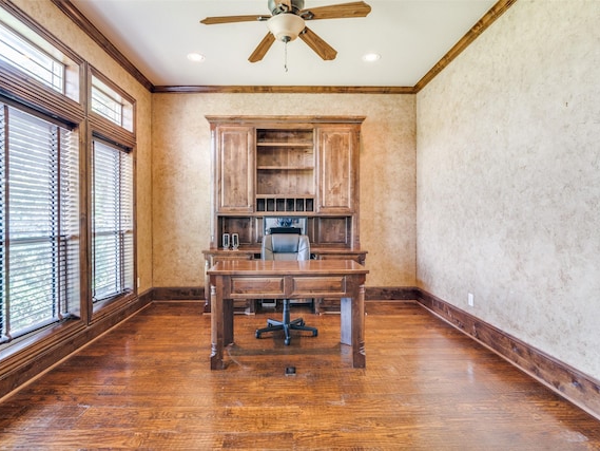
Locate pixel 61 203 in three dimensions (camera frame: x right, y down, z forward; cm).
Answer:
(-205, -19, 253)

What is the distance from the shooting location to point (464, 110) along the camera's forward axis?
3214 millimetres

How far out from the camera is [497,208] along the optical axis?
107 inches

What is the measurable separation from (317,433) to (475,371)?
1443mm

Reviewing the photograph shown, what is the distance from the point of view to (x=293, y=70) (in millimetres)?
3737

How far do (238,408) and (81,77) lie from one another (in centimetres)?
305

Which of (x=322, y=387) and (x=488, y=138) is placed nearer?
(x=322, y=387)

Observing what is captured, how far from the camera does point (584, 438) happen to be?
1693mm

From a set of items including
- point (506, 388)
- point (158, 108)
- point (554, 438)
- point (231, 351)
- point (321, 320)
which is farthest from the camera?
point (158, 108)

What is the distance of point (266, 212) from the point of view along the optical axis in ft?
13.1

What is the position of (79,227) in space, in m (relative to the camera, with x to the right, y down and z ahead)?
(-1.99, 0.02, 2.67)

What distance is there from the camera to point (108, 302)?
3.20 meters

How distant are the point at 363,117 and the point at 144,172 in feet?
9.78

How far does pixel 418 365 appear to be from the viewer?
2470 mm

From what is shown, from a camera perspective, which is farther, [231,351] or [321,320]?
[321,320]

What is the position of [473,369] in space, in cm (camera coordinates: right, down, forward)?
(136, 113, 243)

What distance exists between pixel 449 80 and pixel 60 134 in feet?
13.0

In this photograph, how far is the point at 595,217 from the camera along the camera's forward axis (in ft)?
6.24

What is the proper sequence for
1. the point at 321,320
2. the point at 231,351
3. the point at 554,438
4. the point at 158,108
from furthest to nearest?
the point at 158,108, the point at 321,320, the point at 231,351, the point at 554,438

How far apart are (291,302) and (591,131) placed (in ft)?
10.9

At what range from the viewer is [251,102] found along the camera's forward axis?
4.24 m

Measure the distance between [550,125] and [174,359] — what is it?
3.37 m

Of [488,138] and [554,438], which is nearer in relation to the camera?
[554,438]
